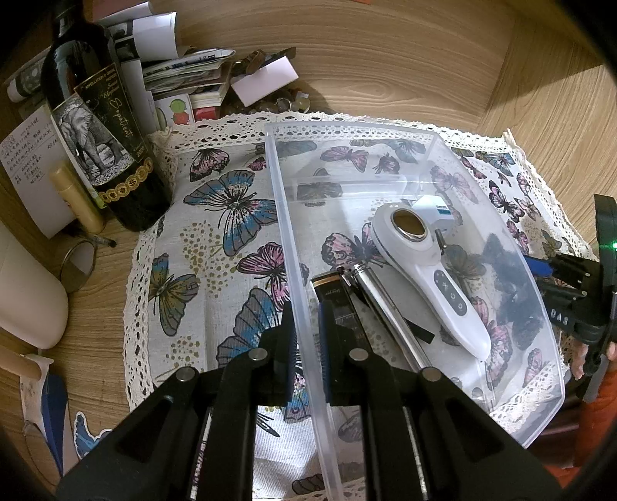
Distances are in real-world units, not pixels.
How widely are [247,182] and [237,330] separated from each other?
0.14 meters

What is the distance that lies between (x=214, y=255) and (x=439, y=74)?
44.9cm

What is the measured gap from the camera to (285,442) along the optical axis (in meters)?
0.11

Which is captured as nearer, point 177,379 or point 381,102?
point 177,379

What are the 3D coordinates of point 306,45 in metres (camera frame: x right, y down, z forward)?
(-0.002, -0.279, 0.235)

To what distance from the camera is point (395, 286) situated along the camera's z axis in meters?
0.17

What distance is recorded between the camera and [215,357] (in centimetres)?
13.8

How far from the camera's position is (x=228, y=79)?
20.1cm

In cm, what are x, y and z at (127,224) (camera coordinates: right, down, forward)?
(-18.3, -2.5, 18.7)

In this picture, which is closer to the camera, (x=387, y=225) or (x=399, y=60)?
(x=387, y=225)

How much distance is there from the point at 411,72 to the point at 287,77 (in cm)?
22.8

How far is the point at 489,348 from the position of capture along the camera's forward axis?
0.13 metres

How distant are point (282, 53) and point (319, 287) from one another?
0.844ft

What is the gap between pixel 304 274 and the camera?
178 millimetres

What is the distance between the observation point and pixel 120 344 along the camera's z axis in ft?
0.45

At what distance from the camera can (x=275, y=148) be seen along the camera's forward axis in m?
0.14

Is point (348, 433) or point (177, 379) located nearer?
point (177, 379)
